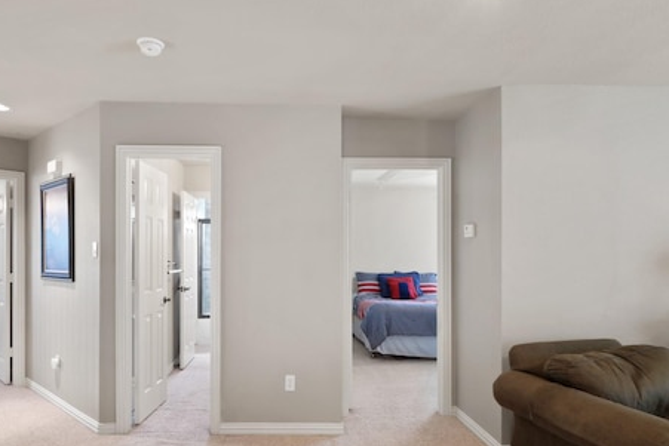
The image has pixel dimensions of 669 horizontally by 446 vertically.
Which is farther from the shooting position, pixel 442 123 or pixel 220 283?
pixel 442 123

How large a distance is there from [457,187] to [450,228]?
33 centimetres

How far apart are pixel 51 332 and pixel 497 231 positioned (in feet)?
11.6

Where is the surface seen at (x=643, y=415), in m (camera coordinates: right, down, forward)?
(1.23, 0.79, 1.80)

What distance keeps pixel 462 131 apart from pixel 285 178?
144cm

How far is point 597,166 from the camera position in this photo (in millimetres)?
2917

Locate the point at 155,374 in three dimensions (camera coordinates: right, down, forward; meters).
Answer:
(-1.46, 1.23, 3.21)

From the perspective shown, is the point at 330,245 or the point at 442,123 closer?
the point at 330,245

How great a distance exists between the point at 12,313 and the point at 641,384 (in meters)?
4.69

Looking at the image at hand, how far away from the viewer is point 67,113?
3097 millimetres

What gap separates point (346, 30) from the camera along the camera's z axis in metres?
2.12

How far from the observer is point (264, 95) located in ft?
9.42

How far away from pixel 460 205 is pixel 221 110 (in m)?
1.92

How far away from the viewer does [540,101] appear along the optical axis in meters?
2.90

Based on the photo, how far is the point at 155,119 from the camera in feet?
9.67

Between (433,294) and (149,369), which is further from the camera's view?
(433,294)

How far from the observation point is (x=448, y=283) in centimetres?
342

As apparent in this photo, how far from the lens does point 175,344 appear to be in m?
4.36

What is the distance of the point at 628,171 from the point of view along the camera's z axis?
2.94 m

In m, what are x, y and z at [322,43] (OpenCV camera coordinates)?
(-0.07, -0.89, 2.23)

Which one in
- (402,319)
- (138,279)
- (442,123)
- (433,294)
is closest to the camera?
(138,279)

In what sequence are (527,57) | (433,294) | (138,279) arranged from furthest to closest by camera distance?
1. (433,294)
2. (138,279)
3. (527,57)

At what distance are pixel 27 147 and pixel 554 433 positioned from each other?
4.62 metres
